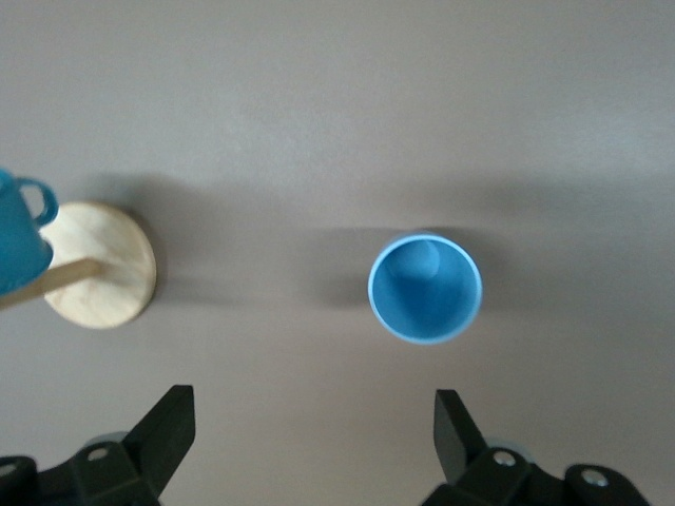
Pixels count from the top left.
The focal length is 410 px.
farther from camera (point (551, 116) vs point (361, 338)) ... point (361, 338)
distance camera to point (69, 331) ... 0.442 metres
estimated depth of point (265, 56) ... 0.364 metres
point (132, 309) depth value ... 0.413 metres
